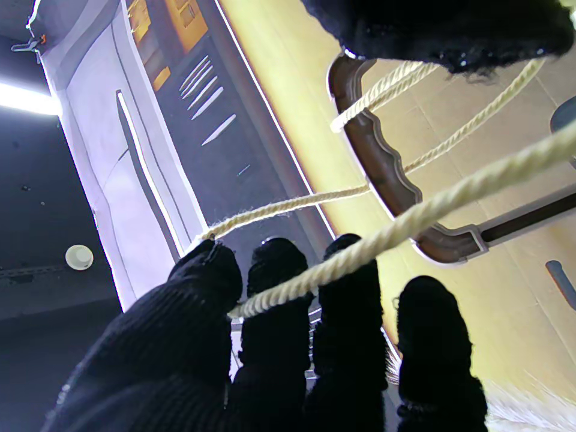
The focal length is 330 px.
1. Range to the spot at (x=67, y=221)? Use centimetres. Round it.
The spot at (x=67, y=221) sits about 229 centimetres away.
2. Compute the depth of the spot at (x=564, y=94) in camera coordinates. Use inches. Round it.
About 13 inches.
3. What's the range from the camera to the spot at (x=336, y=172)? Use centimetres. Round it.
44 centimetres or so.
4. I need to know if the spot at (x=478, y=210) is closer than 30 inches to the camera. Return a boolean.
True
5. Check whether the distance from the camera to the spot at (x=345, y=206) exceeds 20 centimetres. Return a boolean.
True
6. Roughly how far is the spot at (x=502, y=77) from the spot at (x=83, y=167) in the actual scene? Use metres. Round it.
0.87 metres
